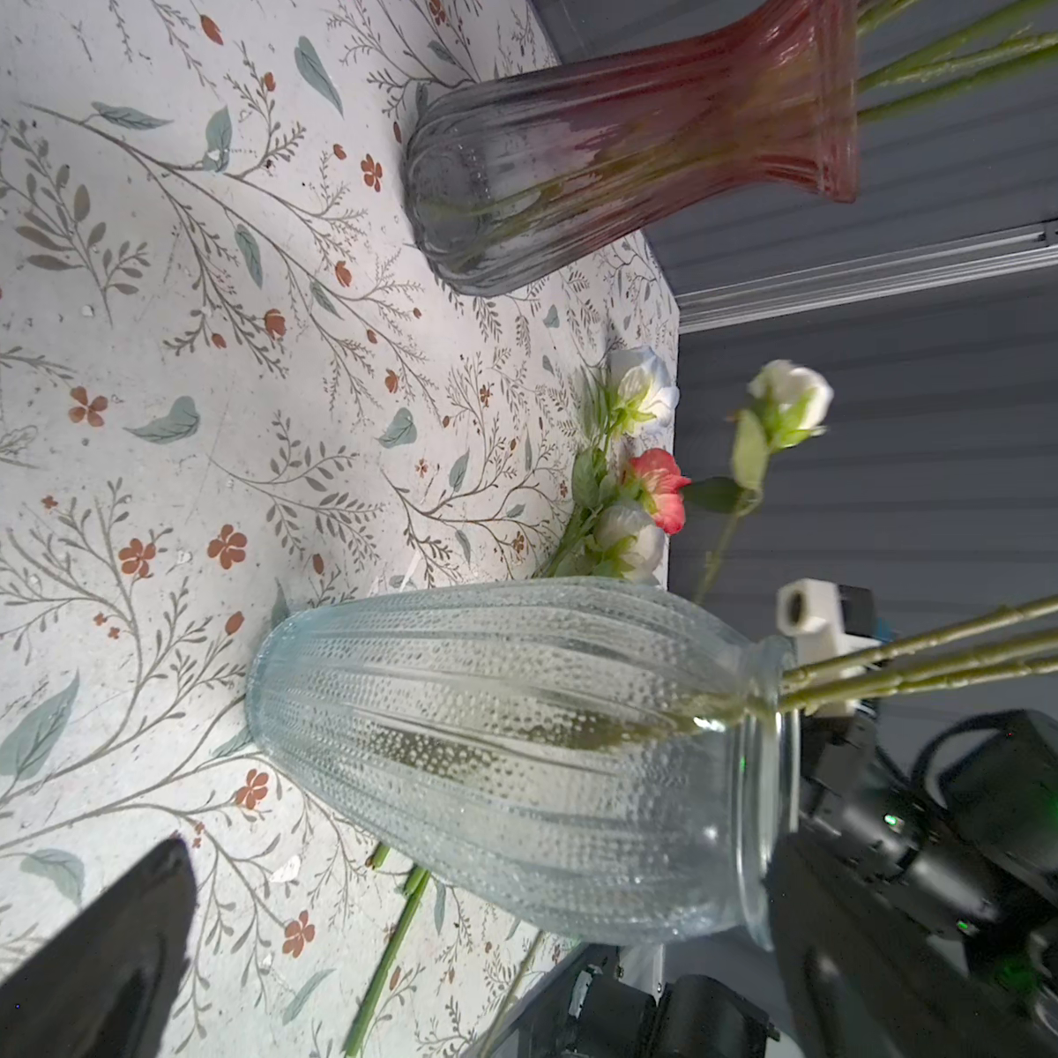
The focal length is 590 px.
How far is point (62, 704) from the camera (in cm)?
19.0
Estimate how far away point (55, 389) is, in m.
0.189
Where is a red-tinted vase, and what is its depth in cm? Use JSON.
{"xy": [559, 156], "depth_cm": 29.2}
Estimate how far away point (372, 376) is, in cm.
31.3
